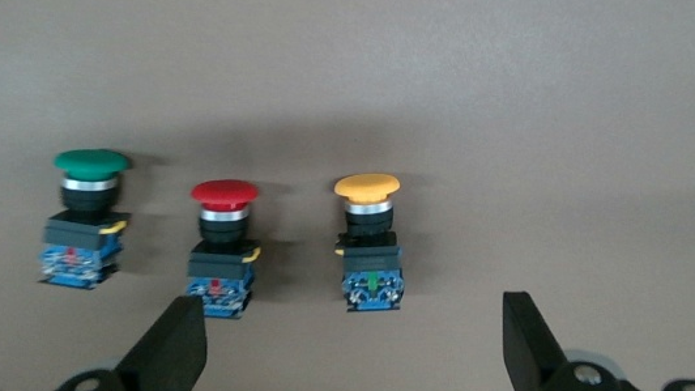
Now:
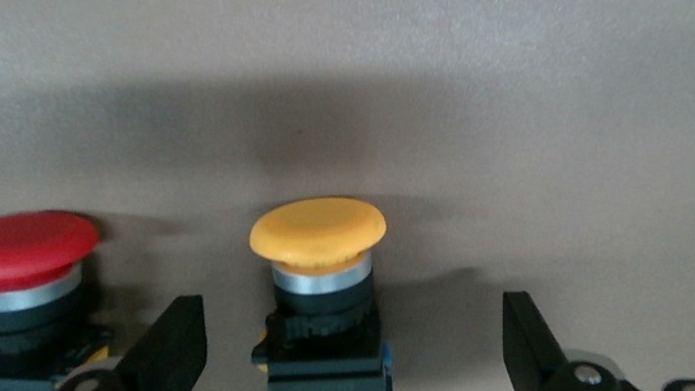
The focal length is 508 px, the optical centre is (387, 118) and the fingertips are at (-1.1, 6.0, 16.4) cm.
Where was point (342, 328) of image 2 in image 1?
[379, 231]
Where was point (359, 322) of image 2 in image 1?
[387, 229]
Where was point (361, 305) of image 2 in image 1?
[388, 221]
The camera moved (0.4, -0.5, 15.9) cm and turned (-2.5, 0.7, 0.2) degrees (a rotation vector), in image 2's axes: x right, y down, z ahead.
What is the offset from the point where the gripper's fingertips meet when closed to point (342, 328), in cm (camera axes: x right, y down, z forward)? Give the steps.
Same point in image 1: (379, 231)
Lens distortion: small
With the camera's turn undone = (379, 231) rotated by (2.5, -0.7, -0.2) degrees = (373, 208)
Shift in y = 208 − 328 = -120 px
Pixels from centre = 208 − 118 = 90 px
Depth = (focal length × move down − pixels from centre × move ahead) / shift = (508 × (-0.5) − 90 × 15.9) / (-120) = (-254 − 1431) / (-120) = -1685 / (-120) = 14.0 cm
Right of the camera = (x − centre x) × depth / focal length = (342 − 387) × 14.0 / 508 = -1.2 cm
Down from the camera = (y − centre y) × depth / focal length = (328 − 118) × 14.0 / 508 = 5.8 cm
From the fingertips = (right, down, depth) − fingertips = (-1.2, 5.8, 14.0) − (-1.1, 6.0, 16.4) = (-0.1, -0.2, -2.4) cm
Between the fingers? yes
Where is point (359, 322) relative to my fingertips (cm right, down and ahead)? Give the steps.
Same point in image 1: (387, 229)
Lens distortion: small
With the camera's turn undone = (387, 229) rotated by (2.5, -0.7, -0.2) degrees = (381, 206)
Shift in y = 206 − 322 = -116 px
Pixels from centre = 206 − 118 = 88 px
Depth = (focal length × move down − pixels from centre × move ahead) / shift = (508 × (-0.5) − 88 × 15.9) / (-116) = (-254 − 1399.2) / (-116) = -1653.2 / (-116) = 14.3 cm
Right of the camera = (x − centre x) × depth / focal length = (359 − 387) × 14.3 / 508 = -0.8 cm
Down from the camera = (y − centre y) × depth / focal length = (322 − 118) × 14.3 / 508 = 5.7 cm
From the fingertips = (right, down, depth) − fingertips = (-0.8, 5.7, 14.3) − (-1.1, 6.0, 16.4) = (0.3, -0.3, -2.1) cm
Between the fingers? yes
